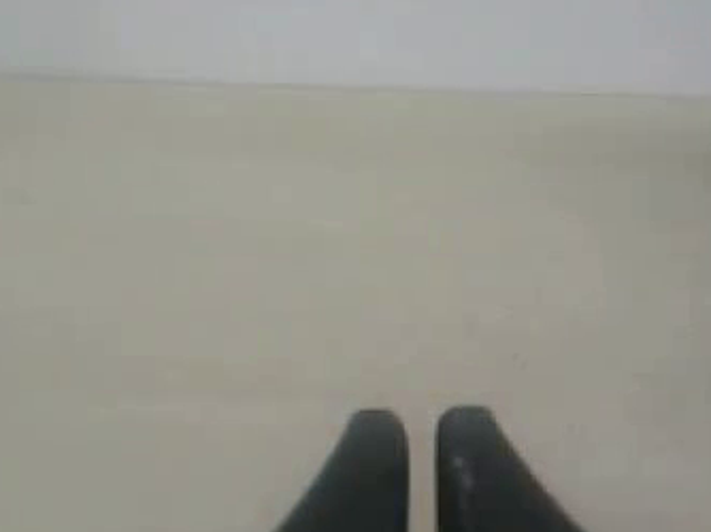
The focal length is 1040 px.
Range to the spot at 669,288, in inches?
18.2 inches
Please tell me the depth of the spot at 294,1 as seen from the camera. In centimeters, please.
63.6 centimeters
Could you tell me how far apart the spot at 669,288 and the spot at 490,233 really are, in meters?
0.090 meters
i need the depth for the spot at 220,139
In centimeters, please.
59.4 centimeters
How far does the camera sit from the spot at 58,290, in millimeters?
470 millimeters
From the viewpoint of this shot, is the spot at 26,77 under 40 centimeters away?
nope
